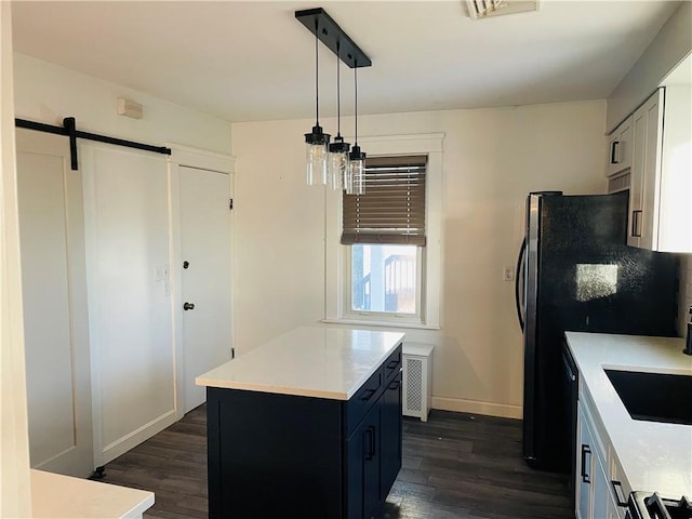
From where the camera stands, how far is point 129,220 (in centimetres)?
331

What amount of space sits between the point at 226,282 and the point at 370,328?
1.39 m

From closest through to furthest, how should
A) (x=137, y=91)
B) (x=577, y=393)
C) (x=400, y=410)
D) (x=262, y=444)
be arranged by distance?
(x=262, y=444) → (x=577, y=393) → (x=400, y=410) → (x=137, y=91)

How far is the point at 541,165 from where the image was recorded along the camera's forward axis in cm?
374

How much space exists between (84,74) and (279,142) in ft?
5.60

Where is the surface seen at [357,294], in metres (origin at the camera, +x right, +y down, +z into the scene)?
(0.10, 0.32, 4.36)

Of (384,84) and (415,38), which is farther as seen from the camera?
(384,84)

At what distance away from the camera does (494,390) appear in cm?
395

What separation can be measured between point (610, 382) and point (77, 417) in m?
2.93

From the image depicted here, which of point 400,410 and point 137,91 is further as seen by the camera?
point 137,91

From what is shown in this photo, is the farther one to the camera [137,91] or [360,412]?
[137,91]

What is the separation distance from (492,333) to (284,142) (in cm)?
242

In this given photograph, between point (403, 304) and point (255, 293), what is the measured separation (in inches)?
54.4

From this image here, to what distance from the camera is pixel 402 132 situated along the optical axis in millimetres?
4031

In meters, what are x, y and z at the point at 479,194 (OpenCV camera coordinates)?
(1.07, -0.52, 3.88)

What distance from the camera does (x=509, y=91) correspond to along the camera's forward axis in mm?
3348

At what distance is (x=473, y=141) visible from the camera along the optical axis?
3.88 m

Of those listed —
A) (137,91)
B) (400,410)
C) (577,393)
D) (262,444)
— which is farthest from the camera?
(137,91)

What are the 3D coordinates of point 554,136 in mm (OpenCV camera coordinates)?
(1586, -935, 3699)

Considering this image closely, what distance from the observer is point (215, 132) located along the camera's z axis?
4219 millimetres

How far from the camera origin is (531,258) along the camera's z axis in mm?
3021

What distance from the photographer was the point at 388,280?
4266 mm

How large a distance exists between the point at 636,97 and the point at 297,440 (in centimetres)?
253
